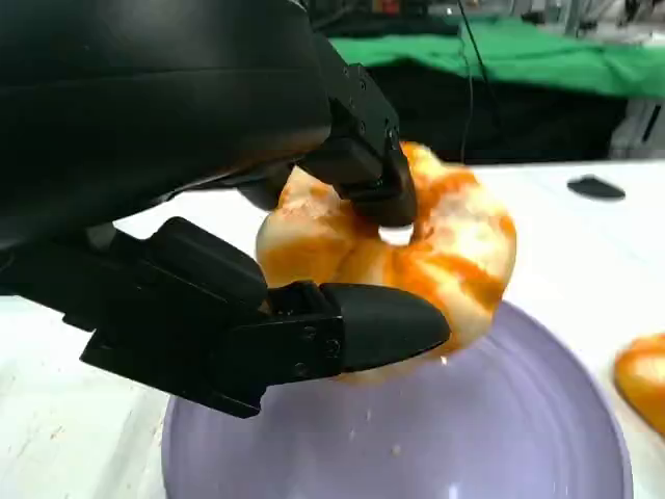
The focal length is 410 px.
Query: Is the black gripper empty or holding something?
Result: The gripper is holding something orange and cream-coloured.
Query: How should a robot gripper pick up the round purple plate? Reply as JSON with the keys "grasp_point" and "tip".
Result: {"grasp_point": "rim", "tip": "Pinch the edge gently and keep the plate level while lifting."}
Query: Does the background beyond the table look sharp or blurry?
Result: The background looks blurry.
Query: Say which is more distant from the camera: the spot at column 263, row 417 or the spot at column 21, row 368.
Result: the spot at column 21, row 368
